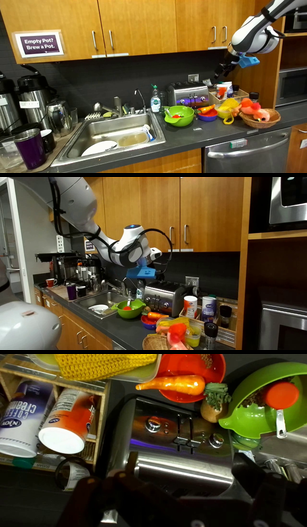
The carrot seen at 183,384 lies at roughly 14 in from the camera.
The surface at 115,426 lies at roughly 20 in from the camera.
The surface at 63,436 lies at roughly 13 in from the camera.
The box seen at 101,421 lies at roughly 16 in from the camera.
